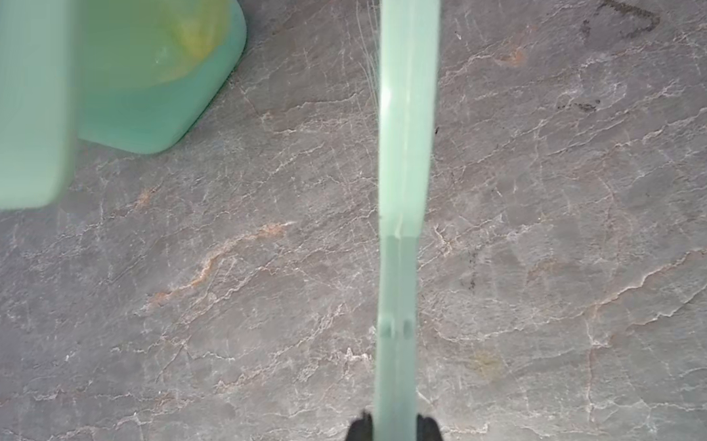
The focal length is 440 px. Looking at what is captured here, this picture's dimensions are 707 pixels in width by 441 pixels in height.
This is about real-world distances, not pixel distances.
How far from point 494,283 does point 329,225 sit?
0.142 metres

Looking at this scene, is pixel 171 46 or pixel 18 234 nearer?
pixel 171 46

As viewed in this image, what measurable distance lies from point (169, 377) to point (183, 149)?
205mm

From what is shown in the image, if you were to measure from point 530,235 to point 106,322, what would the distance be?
1.372 feet

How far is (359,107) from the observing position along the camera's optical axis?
37.7cm

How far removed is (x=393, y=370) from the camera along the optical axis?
0.090 meters

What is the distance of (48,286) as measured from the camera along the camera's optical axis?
524 mm

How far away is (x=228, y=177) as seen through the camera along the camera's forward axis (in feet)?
1.412

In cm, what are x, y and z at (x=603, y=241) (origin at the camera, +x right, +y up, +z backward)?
(16.6, -1.3, -28.1)

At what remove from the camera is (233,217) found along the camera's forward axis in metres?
0.420

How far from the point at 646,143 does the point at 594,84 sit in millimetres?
52

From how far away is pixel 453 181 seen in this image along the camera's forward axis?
33.1 cm

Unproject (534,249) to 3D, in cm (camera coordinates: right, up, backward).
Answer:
(12.7, -1.9, -29.9)

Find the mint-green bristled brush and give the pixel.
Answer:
(407, 52)

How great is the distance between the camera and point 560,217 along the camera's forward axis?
0.966 feet

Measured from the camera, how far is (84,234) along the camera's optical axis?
20.09 inches

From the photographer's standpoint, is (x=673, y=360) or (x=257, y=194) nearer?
(x=673, y=360)

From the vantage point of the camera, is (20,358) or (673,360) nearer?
(673,360)
